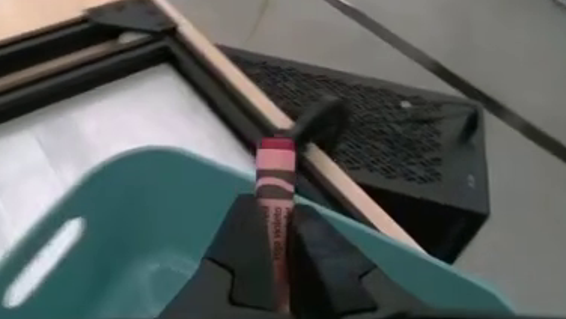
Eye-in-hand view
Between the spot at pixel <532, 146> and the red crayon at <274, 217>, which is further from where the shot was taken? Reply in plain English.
Looks like the spot at pixel <532, 146>.
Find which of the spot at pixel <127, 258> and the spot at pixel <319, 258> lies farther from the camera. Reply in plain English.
The spot at pixel <127, 258> is more distant.
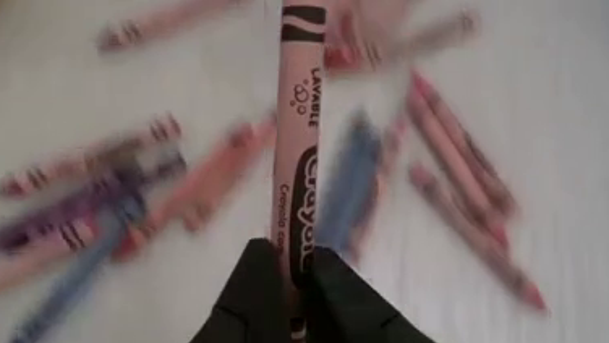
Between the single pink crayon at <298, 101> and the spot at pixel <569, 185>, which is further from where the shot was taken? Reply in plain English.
Looks like the spot at pixel <569, 185>.
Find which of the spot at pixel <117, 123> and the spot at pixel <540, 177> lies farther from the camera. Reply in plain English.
The spot at pixel <540, 177> is more distant.
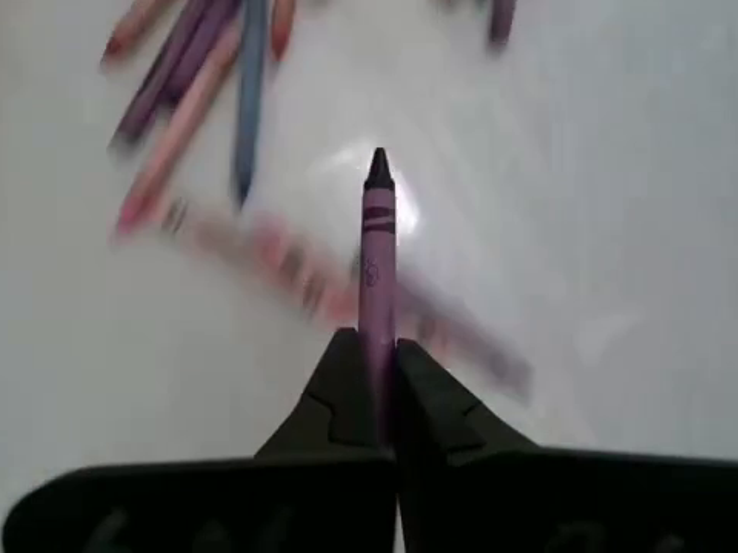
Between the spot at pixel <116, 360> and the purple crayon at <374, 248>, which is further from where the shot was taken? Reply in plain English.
Looks like the spot at pixel <116, 360>.
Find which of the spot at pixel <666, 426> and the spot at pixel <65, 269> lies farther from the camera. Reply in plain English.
The spot at pixel <666, 426> is more distant.
